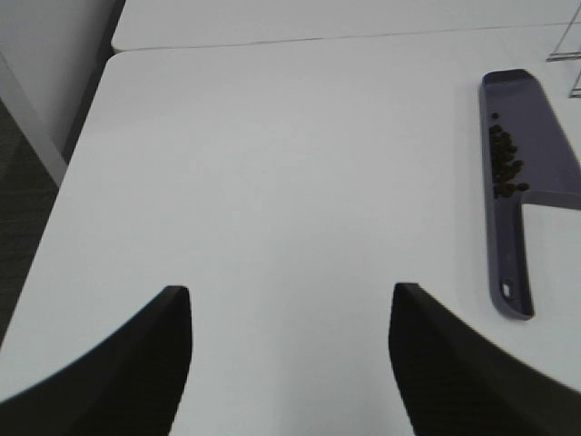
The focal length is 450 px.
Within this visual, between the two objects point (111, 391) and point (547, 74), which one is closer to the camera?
point (111, 391)

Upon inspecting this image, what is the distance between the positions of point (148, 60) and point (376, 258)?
0.45m

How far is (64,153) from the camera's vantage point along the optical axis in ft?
1.98

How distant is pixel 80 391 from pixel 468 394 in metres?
0.06

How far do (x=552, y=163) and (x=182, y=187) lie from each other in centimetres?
42.9

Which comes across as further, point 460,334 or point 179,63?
point 179,63

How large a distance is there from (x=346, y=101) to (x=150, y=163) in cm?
26.5

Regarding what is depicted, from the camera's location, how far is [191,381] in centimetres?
38.9

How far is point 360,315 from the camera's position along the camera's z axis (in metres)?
0.42

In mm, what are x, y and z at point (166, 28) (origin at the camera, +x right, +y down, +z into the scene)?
(-196, -272, 723)

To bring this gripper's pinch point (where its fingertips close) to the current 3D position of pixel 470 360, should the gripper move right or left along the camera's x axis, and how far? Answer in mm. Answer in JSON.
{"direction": "right", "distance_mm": 33}

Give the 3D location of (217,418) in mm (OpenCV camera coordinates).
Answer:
(-58, 180, 369)

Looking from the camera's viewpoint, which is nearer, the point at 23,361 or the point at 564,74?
the point at 23,361

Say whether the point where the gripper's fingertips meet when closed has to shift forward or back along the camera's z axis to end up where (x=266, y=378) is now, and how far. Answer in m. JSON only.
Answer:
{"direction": "forward", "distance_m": 0.267}

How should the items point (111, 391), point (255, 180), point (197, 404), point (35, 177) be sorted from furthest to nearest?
point (35, 177) > point (255, 180) > point (197, 404) > point (111, 391)

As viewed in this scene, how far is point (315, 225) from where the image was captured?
1.586ft

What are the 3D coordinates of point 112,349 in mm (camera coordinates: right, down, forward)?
(-33, 28, 85)

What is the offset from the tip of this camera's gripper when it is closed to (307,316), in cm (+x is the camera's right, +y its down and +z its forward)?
(1.7, 7.9, 30.0)

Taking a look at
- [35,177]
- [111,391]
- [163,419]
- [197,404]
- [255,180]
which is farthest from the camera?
[35,177]

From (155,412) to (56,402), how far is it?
0.03 metres

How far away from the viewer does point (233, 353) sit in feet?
1.32

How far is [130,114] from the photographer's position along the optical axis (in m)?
0.60

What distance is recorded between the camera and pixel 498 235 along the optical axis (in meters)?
0.46

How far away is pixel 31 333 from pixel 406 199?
39.9 centimetres

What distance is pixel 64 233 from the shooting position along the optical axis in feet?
1.61

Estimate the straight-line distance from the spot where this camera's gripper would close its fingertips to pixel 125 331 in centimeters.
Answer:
4.4

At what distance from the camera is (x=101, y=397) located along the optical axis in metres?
0.07
